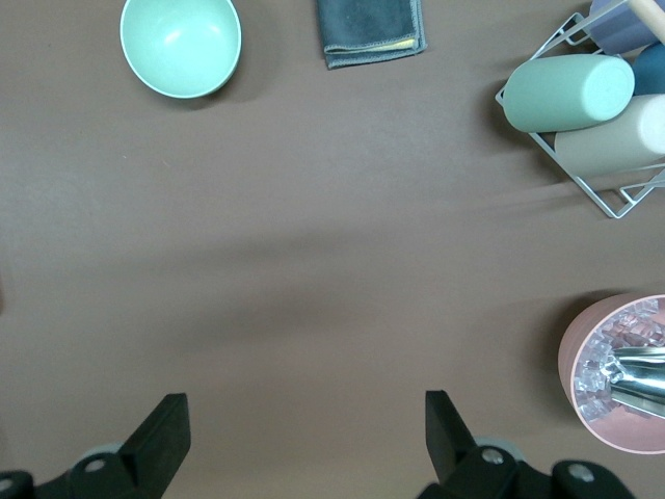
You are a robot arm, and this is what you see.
I'd like the distance from the camera to point column 140, row 68.
46.7 centimeters

What's the spatial distance between point column 78, row 19 and point column 273, row 471?
66.9 centimeters

Tell me which of point column 413, row 454 and point column 78, row 19 is more distant from the lens.
point column 413, row 454

How far back from the lens is point column 273, row 471?
59.8 centimeters

For this image, determine the depth of point column 599, row 121.
37.2 centimeters

Guess how far point column 541, row 274 is from the lens.
54.2 centimeters

How much is the distance from point column 599, row 121 to point column 140, row 68?
49.2 centimeters

Tell me how far into the scene point column 114, row 431 sits, measured from the camera.
59.1 centimeters

